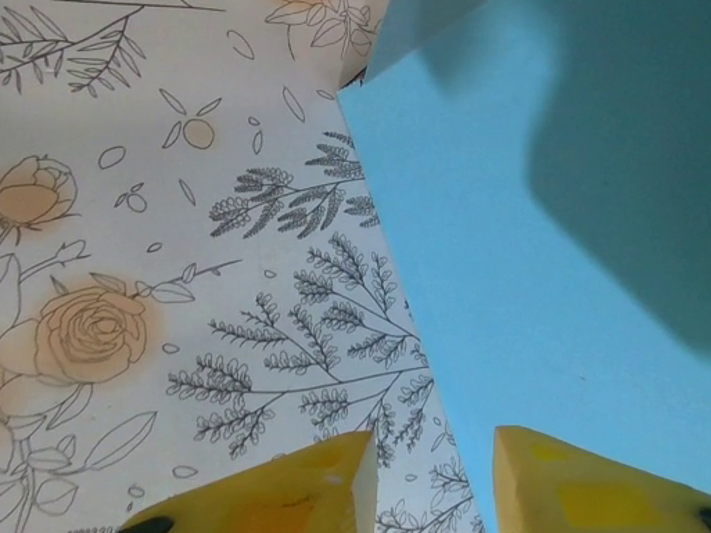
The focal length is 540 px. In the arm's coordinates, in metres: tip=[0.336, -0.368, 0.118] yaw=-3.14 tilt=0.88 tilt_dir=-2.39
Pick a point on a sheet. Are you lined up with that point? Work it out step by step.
Sheet: at (194, 316)
Where the gripper would land, going straight down: (227, 395)
Error right in the picture ≈ -0.011 m
Error up in the picture ≈ 0.025 m
Picture right, in the arm's axes = (cos(yaw), sin(yaw)) = (cos(-3.14), sin(-3.14)) = (-1.000, -0.002)
Picture up, in the arm's axes = (-sin(yaw), cos(yaw)) = (0.002, -1.000)
Move = error right * picture right + error up * picture up = -0.011 * (-1.000, -0.002) + 0.025 * (0.002, -1.000) = (0.011, -0.025) m
New position = tip + move = (0.336, -0.368) + (0.011, -0.025) = (0.347, -0.393) m
Length of the move = sqrt(0.011^2 + (-0.025)^2) = 0.027 m
Lined up (within 0.02 m)? 0.027 >= 0.02, so no
